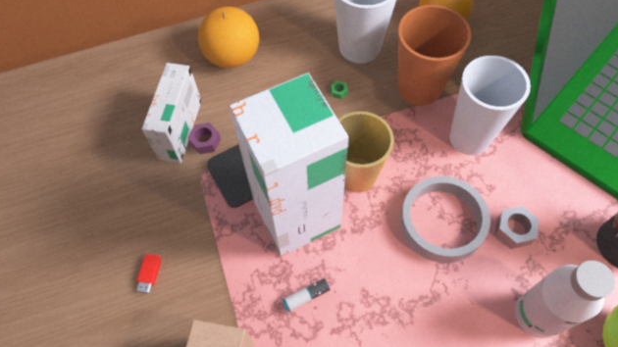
Question: Which is nearest the camera out of point (299, 118) and point (15, 319)?
(a) point (15, 319)
(b) point (299, 118)
Answer: (b)

Question: Which is nearest the camera out of point (129, 25) and the cup at pixel (361, 20)?
(a) the cup at pixel (361, 20)
(b) point (129, 25)
Answer: (a)

Question: Which is nearest the camera out of point (535, 21) and point (504, 109)?
(a) point (535, 21)
(b) point (504, 109)
Answer: (b)

Question: Calculate the distance from point (299, 118) to the battery at pixel (306, 295).
(a) 0.313 meters
(b) 0.209 meters
(c) 0.469 meters
(d) 0.140 meters
Answer: (b)

Question: Checking: how far is the battery at pixel (306, 295) from my camera right now?
(a) 0.126 meters
(b) 0.563 meters
(c) 0.266 meters
(d) 0.060 meters
Answer: (b)

